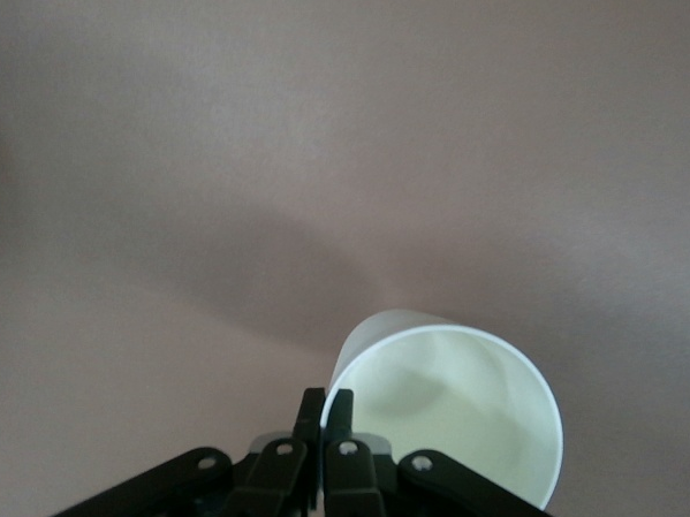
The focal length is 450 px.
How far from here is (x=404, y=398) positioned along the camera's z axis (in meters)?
0.22

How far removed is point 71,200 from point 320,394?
222 mm

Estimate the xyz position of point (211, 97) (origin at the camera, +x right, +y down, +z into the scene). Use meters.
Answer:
(-0.078, -0.095, 0.263)

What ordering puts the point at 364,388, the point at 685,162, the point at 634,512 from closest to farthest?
1. the point at 364,388
2. the point at 685,162
3. the point at 634,512

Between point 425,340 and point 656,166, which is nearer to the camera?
point 425,340

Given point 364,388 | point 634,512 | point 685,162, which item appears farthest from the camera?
point 634,512

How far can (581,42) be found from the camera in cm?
24.0

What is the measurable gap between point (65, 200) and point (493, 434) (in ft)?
0.91

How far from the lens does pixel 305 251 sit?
0.27 meters

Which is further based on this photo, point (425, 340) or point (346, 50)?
point (346, 50)

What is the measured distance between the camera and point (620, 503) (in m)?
0.28

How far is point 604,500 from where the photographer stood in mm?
280

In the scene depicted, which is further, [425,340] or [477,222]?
[477,222]

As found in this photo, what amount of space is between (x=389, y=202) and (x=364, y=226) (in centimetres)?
2.1

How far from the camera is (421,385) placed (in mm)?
220

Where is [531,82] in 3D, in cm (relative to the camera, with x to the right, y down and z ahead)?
(10.4, -9.8, 24.6)

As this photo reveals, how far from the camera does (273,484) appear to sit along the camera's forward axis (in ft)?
0.33

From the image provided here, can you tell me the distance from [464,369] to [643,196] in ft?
0.49

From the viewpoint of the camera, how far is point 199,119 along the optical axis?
266 millimetres

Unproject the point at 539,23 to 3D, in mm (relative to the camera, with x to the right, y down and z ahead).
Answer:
(107, -129, 241)

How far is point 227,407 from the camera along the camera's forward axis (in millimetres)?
293

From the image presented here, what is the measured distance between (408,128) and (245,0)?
4.60 inches

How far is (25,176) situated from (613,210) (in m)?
0.36
